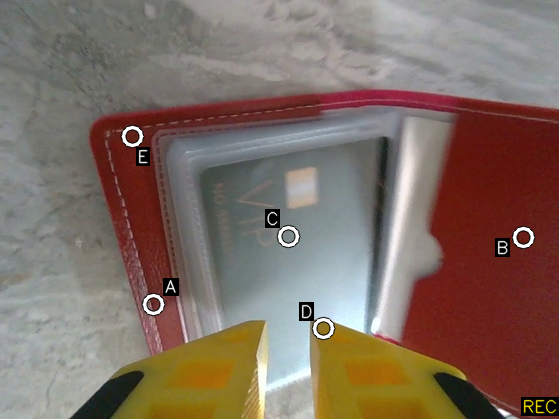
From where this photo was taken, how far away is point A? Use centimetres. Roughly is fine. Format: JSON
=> {"value_cm": 10}
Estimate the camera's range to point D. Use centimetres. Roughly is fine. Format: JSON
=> {"value_cm": 8}
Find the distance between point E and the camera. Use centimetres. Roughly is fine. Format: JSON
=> {"value_cm": 8}
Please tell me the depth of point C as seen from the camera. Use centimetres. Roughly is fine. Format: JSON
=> {"value_cm": 10}
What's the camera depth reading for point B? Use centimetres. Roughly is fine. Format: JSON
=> {"value_cm": 9}
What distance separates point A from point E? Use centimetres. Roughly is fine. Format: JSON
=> {"value_cm": 5}
